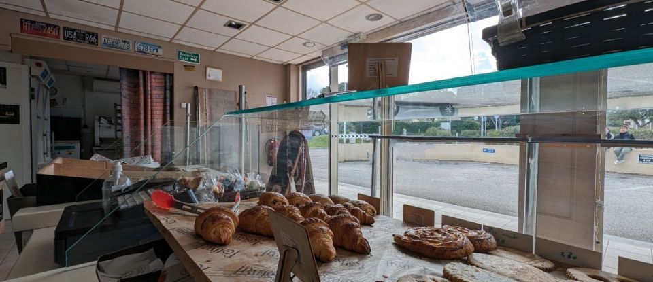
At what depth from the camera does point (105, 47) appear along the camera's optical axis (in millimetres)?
3982

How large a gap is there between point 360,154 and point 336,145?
411 millimetres

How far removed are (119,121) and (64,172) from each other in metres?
6.20

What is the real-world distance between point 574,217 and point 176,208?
263 cm

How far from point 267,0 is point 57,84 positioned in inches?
251

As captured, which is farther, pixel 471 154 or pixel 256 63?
pixel 256 63

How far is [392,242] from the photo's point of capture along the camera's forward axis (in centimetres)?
91

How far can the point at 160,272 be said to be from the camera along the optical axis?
1.03 meters

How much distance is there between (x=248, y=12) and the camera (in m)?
3.34

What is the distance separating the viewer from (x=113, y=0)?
3.06m

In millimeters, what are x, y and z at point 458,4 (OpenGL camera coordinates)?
(479, 495, -1020)

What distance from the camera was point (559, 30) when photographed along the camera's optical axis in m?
0.56

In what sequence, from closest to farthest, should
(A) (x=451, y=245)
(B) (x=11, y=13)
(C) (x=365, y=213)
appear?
(A) (x=451, y=245), (C) (x=365, y=213), (B) (x=11, y=13)

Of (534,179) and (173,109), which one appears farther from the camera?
(173,109)

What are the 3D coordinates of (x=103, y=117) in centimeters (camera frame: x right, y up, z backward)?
(-558, 60, -705)

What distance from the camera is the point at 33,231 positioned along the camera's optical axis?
53.1 inches

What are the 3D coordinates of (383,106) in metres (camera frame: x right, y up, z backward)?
(0.24, 0.15, -1.21)

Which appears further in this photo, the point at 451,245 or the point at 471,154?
the point at 471,154

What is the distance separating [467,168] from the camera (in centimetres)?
290

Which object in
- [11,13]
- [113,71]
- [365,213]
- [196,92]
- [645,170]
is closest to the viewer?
[365,213]

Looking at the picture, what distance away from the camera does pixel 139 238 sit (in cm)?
110

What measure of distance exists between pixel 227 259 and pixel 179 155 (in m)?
0.59

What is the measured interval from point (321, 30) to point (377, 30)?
2.48 feet
